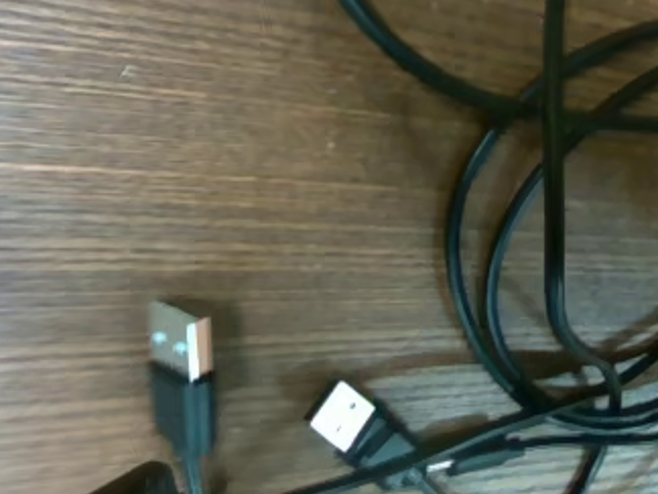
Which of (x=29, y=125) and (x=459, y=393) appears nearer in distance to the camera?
(x=29, y=125)

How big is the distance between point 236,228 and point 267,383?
0.117ft

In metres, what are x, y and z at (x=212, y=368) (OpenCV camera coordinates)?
(-0.023, 0.025, 0.138)

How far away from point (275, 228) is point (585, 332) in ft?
0.29

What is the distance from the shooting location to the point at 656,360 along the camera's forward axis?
0.17 metres

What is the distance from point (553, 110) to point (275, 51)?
0.06m

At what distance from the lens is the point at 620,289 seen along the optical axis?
164 millimetres

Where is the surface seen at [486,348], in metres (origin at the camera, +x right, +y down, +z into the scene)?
(0.038, 0.025, 0.156)

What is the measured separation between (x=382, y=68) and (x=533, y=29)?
0.113 ft

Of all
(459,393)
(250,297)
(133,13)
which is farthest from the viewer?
(459,393)

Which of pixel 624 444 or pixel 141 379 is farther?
pixel 624 444

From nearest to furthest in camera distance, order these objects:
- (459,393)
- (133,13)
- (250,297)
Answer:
1. (133,13)
2. (250,297)
3. (459,393)

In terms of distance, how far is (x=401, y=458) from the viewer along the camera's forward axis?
0.16 meters

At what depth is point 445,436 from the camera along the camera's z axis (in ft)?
0.54

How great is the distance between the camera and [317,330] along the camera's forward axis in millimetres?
146

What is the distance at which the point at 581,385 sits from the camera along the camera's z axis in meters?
0.17

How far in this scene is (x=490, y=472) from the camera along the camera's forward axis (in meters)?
0.17

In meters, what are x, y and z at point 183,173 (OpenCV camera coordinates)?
(-0.026, -0.013, 0.129)

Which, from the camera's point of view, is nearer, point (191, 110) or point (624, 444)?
point (191, 110)

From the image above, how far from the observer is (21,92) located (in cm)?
11.9

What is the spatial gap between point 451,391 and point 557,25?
0.291 ft

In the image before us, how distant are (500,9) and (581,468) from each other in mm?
131

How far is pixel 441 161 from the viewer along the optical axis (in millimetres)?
140
